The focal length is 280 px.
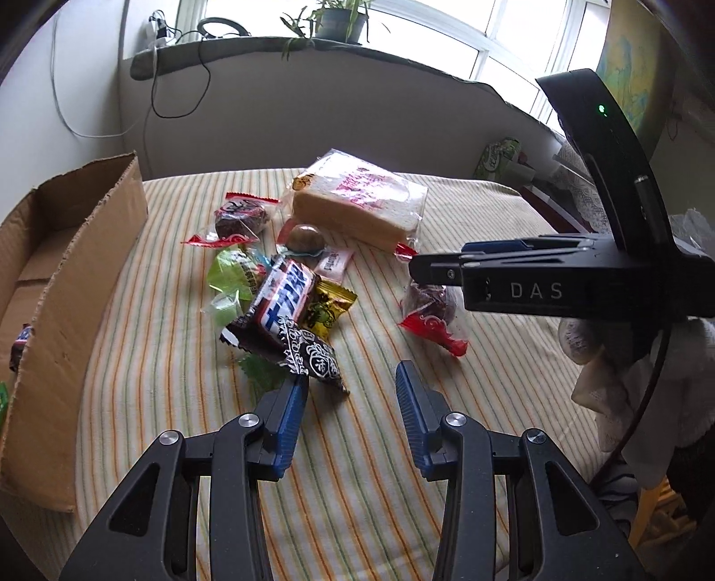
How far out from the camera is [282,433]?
0.247 ft

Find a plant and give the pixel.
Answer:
(339, 22)

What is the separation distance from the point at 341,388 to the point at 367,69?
2.327 ft

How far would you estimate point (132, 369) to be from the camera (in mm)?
115

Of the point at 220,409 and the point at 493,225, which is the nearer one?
the point at 220,409

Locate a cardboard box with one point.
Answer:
(75, 277)

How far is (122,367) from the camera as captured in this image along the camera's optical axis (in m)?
0.113

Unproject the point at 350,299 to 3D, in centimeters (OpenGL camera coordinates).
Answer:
(-0.1, -0.1, -17.6)

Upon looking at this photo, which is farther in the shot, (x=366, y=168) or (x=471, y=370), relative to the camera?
(x=366, y=168)

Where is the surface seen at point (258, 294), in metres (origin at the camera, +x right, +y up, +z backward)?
(-0.050, 0.001, -0.139)

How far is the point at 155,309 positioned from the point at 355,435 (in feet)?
0.473

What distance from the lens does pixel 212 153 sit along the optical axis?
549 mm

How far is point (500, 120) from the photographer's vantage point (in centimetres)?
69.2

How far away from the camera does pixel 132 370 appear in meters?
0.114

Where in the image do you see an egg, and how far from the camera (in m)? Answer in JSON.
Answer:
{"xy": [305, 237], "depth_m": 0.198}

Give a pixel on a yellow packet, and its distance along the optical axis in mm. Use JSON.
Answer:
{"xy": [328, 308], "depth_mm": 164}

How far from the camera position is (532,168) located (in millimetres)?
784

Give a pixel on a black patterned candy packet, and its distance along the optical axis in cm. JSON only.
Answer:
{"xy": [309, 357], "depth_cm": 12.0}

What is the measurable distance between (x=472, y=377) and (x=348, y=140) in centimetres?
68.3

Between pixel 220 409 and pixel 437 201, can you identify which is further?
pixel 437 201

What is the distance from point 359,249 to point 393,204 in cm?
4.9

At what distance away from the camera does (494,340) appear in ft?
0.607
